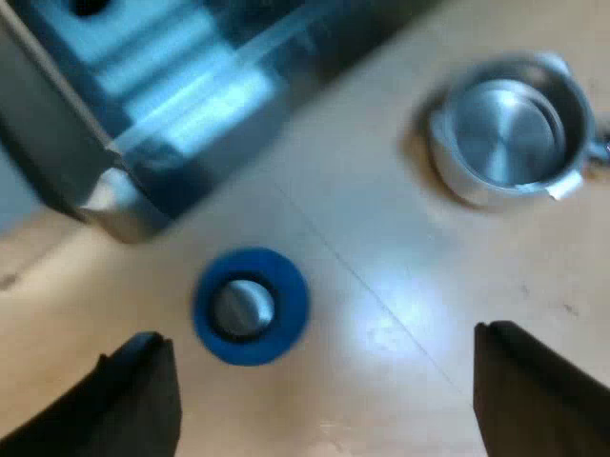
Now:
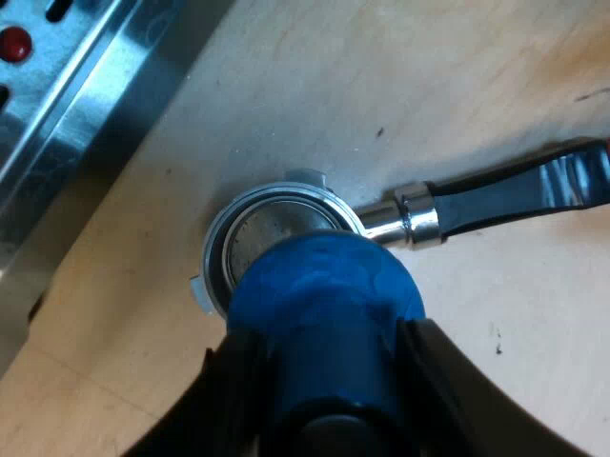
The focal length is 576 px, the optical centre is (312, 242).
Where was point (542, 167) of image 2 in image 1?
out of view
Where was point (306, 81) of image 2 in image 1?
[534, 29]
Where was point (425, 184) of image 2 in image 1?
out of view
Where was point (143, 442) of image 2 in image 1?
on the gripper
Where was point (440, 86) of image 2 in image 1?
out of view
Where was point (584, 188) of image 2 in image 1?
out of view
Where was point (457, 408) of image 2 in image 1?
on the gripper
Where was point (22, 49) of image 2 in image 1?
out of view
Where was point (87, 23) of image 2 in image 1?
out of view
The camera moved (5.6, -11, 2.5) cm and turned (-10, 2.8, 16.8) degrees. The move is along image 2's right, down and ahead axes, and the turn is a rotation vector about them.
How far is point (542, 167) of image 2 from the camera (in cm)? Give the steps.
Same point in image 1: out of view, so can't triangulate
Depth: about 22.1 cm
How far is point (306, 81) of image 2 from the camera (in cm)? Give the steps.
Same point in image 1: (534, 29)
Lens distortion: small
Corrected for the turn = (534, 29) rotated by (10, -2.8, -16.8) degrees = (430, -146)
Parallax in y = -146 - 81 = -227 px
Pixels from centre = -146 - 242 = -388 px
Depth = (focal length * move down - pixels from centre * move ahead) / parallax = (576 * (-11) - (-388) * 2.5) / (-227) = (-6336 - (-970)) / (-227) = -5366 / (-227) = 23.6 cm
